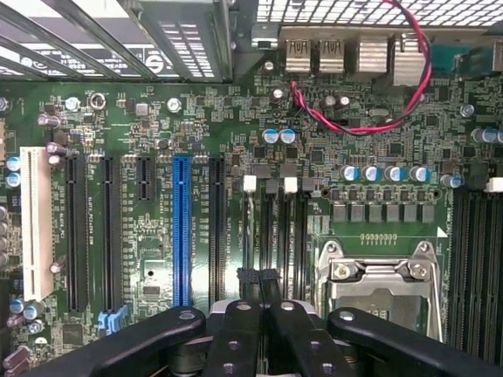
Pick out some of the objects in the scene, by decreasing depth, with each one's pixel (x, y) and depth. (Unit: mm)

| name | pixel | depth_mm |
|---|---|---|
| black RAM slot | [300, 262] | 202 |
| silver capacitor | [22, 353] | 202 |
| black RAM slot | [284, 235] | 201 |
| black RAM slot | [266, 209] | 199 |
| silver capacitor | [34, 310] | 196 |
| black RAM slot | [217, 176] | 195 |
| black RAM slot | [75, 206] | 195 |
| blue expansion slot | [181, 165] | 193 |
| black expansion slot | [109, 167] | 193 |
| black expansion slot | [145, 166] | 192 |
| silver capacitor | [58, 264] | 191 |
| white PCI slot | [36, 181] | 186 |
| silver capacitor | [44, 119] | 186 |

